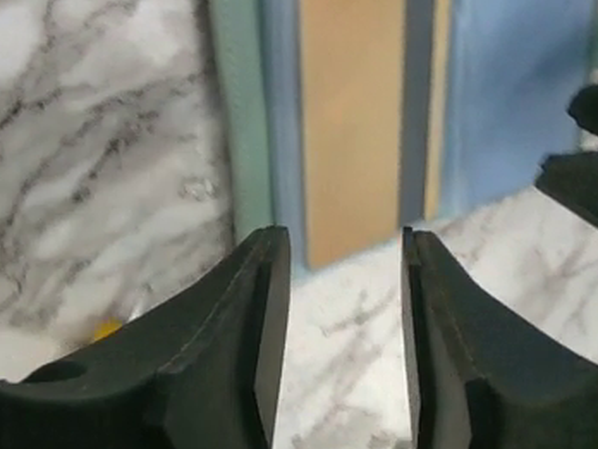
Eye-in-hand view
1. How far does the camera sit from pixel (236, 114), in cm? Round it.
18 cm
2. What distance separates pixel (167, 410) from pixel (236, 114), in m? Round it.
0.11 m
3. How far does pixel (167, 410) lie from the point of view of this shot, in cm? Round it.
7 cm
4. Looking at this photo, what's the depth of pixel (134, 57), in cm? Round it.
16 cm
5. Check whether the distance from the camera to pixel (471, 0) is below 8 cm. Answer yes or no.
no
